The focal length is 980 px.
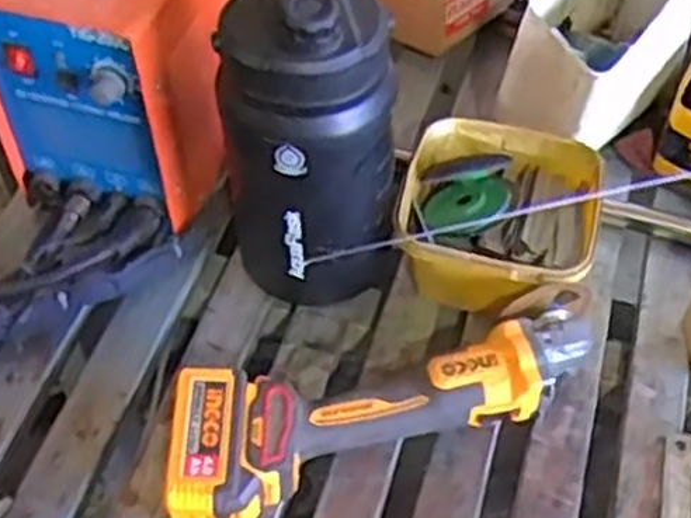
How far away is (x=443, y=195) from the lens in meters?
0.886

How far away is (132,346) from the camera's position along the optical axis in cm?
85.5

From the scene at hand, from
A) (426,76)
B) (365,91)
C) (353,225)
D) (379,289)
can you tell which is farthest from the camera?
(426,76)

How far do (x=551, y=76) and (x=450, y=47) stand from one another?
0.670 ft

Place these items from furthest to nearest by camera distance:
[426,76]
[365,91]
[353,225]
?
[426,76], [353,225], [365,91]

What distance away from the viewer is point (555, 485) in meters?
0.764

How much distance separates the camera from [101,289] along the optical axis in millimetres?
863

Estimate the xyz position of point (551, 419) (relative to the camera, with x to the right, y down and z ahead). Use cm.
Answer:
(17.1, 13.3, 79.9)

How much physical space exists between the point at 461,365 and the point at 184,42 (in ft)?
1.136

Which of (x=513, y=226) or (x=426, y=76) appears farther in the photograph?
(x=426, y=76)

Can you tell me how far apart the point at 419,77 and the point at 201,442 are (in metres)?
0.539

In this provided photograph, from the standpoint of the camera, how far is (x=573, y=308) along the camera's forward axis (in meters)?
0.827

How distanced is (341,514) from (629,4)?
618mm

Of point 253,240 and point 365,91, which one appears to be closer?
point 365,91

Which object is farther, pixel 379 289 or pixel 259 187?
pixel 379 289

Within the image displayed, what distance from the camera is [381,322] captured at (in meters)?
0.881

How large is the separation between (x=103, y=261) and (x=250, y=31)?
0.267 metres

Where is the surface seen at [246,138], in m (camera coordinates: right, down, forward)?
(-0.075, -0.091, 0.765)

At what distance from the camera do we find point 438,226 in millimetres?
847

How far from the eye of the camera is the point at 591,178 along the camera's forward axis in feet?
2.909

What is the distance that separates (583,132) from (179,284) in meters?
0.393

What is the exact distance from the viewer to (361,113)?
0.745 m

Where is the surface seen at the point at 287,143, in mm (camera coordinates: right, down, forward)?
(-42, -84, 733)
